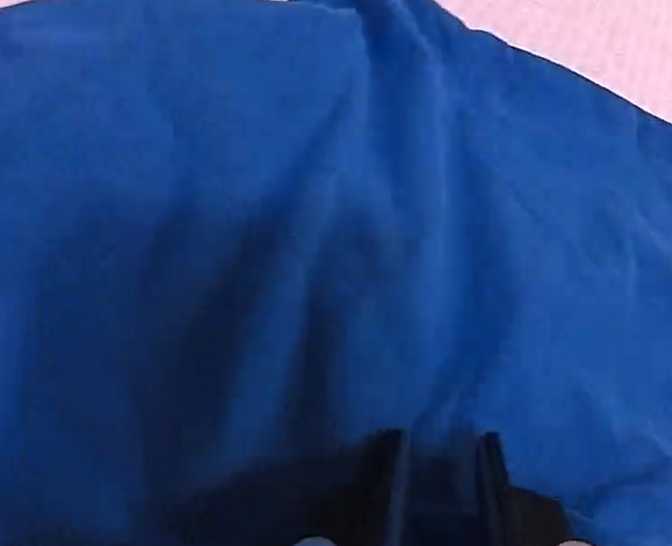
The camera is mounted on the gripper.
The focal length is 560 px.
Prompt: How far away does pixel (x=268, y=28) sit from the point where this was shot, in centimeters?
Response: 15.1cm

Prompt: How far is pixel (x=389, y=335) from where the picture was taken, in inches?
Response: 5.0in

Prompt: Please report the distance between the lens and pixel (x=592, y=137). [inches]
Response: 7.1in

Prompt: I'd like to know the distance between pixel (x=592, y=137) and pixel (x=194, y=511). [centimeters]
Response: 17.3cm

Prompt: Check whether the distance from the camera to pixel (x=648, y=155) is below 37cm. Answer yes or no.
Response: Yes

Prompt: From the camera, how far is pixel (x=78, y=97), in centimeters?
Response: 12.3cm

